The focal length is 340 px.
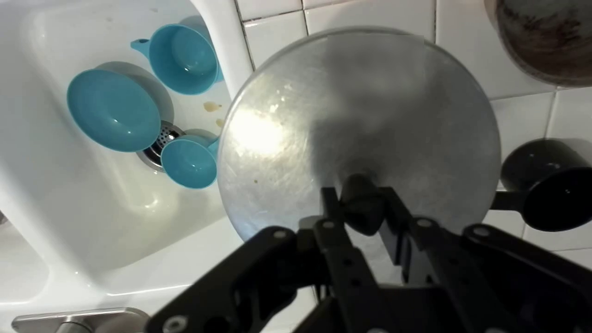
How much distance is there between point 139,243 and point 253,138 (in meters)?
0.557

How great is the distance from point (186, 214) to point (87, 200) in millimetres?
169

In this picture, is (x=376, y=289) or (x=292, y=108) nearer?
(x=376, y=289)

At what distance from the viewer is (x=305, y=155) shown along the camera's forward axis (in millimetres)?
176

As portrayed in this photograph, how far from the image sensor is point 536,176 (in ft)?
1.018

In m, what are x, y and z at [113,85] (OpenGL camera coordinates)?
(-0.285, 0.128, -0.521)

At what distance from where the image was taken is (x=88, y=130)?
0.543 metres

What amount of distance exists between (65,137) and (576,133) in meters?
0.692

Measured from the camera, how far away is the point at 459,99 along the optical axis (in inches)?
6.43

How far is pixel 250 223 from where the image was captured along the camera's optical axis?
0.632ft

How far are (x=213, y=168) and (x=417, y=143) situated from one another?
0.463 metres

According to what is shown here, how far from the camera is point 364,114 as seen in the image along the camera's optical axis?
16.7cm

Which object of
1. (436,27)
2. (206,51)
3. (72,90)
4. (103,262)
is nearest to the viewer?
(436,27)

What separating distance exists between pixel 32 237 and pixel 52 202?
0.059m

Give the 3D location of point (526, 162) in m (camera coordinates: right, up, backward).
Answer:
(0.222, 0.007, -0.332)

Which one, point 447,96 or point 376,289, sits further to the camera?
point 447,96

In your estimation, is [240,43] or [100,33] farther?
[100,33]

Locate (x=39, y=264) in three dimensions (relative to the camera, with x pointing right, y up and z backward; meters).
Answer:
(-0.490, -0.181, -0.641)

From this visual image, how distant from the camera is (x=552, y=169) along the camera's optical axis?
0.990ft

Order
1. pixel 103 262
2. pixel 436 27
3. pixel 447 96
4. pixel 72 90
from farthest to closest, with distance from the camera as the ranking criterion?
pixel 103 262, pixel 72 90, pixel 436 27, pixel 447 96

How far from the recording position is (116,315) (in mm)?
597

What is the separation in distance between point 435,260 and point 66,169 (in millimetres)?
621

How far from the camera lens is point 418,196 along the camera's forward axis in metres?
0.182
